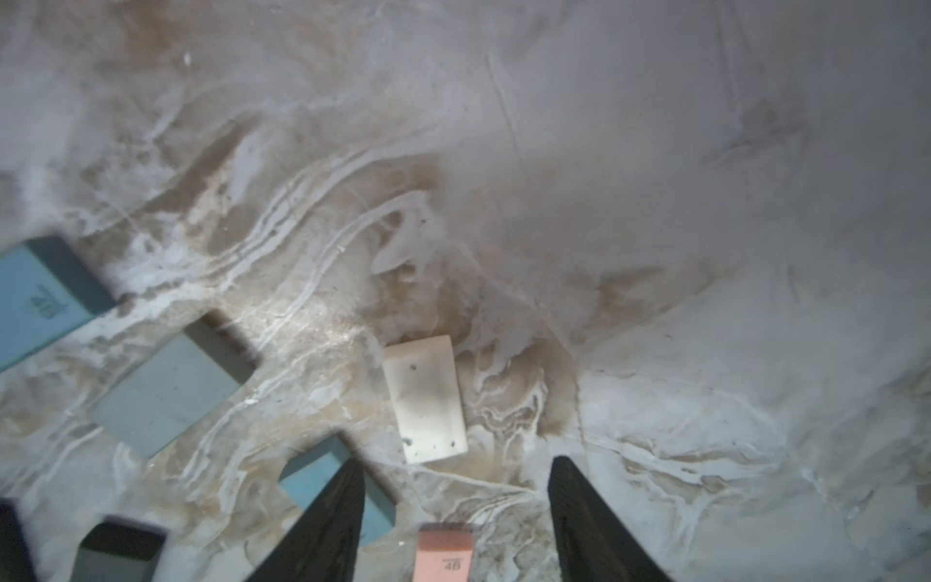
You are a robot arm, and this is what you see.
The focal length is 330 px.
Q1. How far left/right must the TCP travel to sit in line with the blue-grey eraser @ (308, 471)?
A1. Left 5.7 centimetres.

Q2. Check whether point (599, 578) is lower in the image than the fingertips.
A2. Yep.

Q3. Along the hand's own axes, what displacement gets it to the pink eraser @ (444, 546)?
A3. Left 0.7 centimetres, down 7.1 centimetres, forward 1.9 centimetres.

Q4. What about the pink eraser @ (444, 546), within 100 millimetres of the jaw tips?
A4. Yep.

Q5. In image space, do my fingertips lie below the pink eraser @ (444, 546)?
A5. Nope.

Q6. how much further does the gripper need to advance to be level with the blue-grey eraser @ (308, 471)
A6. 1.8 centimetres.

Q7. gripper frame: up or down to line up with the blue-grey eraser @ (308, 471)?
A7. Down.

